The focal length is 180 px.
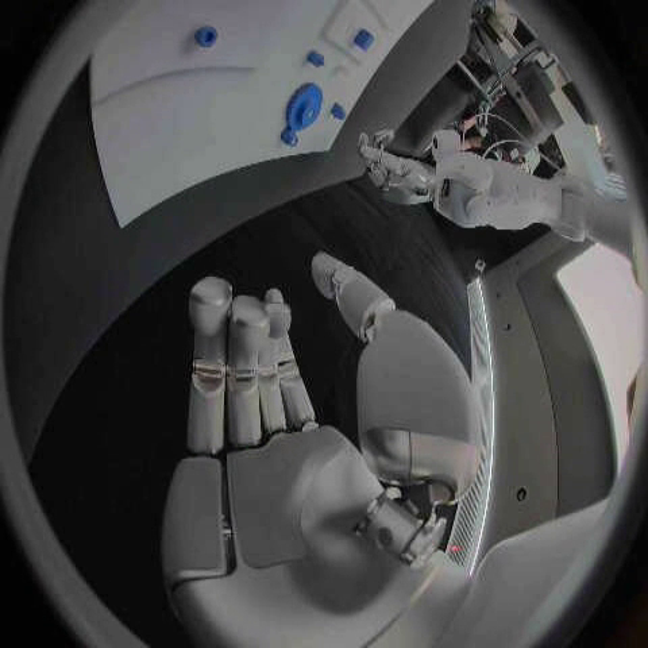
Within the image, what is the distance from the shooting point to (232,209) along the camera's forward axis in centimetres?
25.8

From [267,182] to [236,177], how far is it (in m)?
0.082

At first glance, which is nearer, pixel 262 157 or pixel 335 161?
pixel 262 157

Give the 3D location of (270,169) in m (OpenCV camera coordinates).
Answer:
(-0.079, -0.204, 0.255)

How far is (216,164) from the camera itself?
160 millimetres

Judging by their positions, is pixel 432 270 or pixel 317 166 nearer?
pixel 317 166

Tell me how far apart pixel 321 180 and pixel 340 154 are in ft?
0.251

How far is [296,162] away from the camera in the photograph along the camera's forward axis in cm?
29.3

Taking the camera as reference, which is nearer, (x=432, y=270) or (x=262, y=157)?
(x=262, y=157)

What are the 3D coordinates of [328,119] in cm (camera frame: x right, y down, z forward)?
(1.8, -28.2, 23.9)

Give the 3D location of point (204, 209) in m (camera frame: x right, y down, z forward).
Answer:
(-0.157, -0.126, 0.204)

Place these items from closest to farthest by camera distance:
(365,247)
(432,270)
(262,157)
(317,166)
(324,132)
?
1. (262,157)
2. (324,132)
3. (317,166)
4. (365,247)
5. (432,270)

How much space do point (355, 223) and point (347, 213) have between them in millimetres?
69

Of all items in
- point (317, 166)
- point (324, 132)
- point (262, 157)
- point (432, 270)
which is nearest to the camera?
point (262, 157)

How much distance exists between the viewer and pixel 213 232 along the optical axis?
0.257 meters

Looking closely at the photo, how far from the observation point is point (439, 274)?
1711mm

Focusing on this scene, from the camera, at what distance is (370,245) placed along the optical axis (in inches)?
42.23

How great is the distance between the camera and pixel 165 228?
0.538 feet

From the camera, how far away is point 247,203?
10.86 inches

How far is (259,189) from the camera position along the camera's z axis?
0.275 metres

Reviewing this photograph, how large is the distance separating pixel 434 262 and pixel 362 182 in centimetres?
105.8

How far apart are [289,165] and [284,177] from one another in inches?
0.94

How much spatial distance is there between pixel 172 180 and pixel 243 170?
4.38 inches
